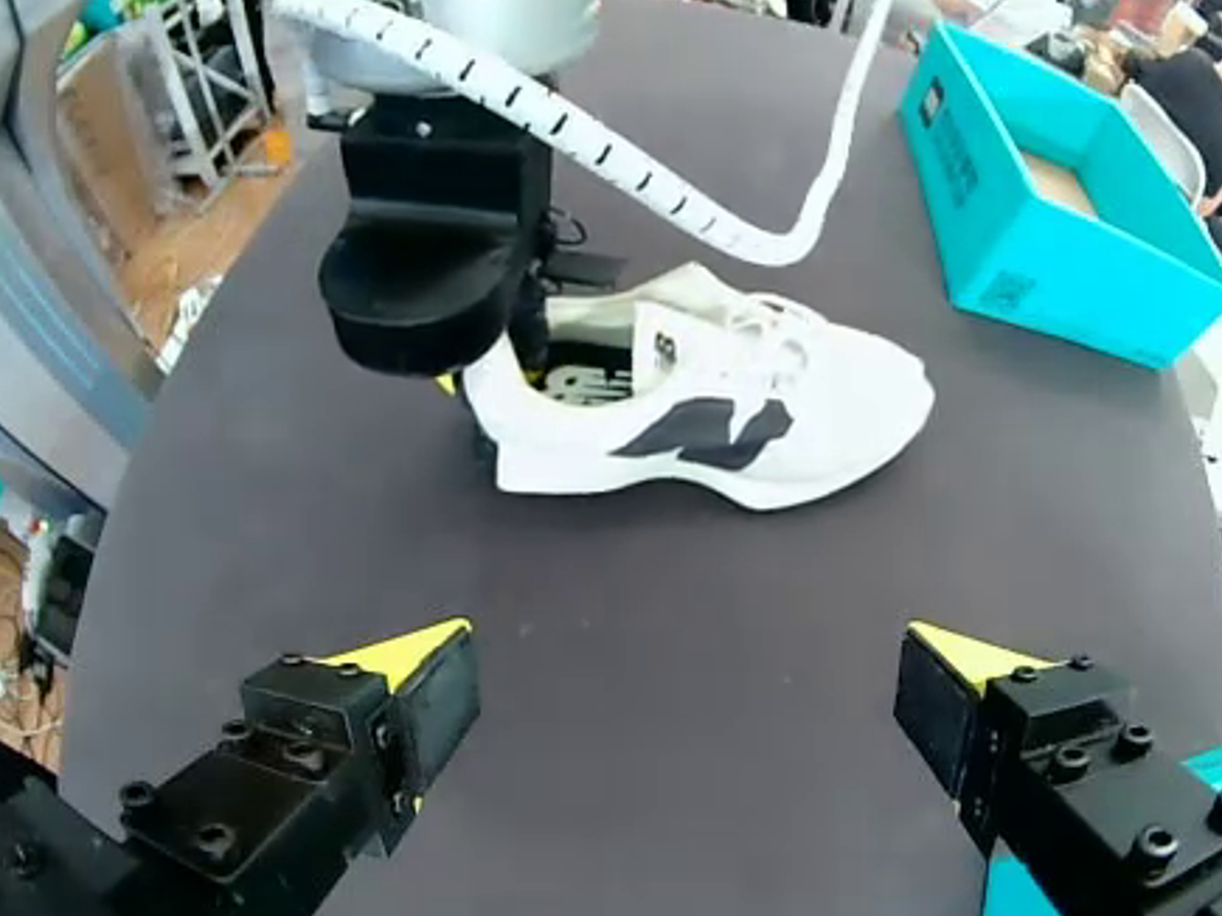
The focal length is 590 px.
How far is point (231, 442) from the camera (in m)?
0.326
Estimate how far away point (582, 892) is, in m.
0.238
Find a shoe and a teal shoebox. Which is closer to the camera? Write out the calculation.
Shoe: at (695, 380), depth ≈ 29.2 cm
Teal shoebox: at (1077, 240), depth ≈ 38.8 cm
Comparison: 29.2 < 38.8
Answer: shoe
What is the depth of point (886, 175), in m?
0.574
